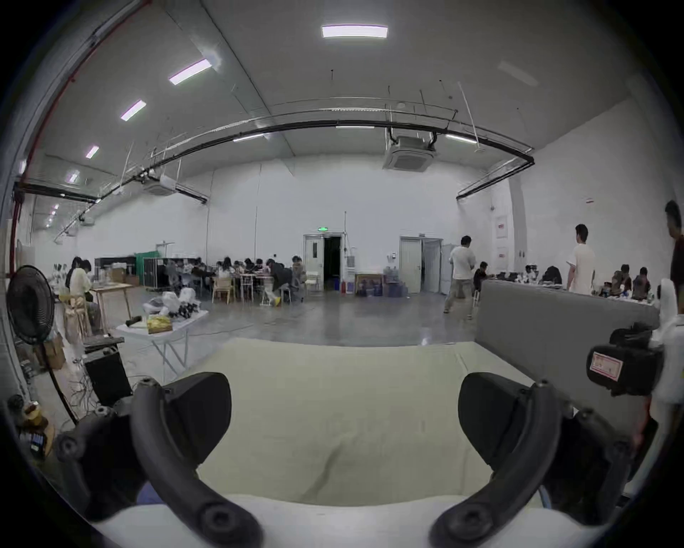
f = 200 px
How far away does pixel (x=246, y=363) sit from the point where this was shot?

42.3 inches

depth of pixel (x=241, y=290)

205.3 inches

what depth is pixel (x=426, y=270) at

292.4 inches

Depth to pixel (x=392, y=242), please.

276.7 inches

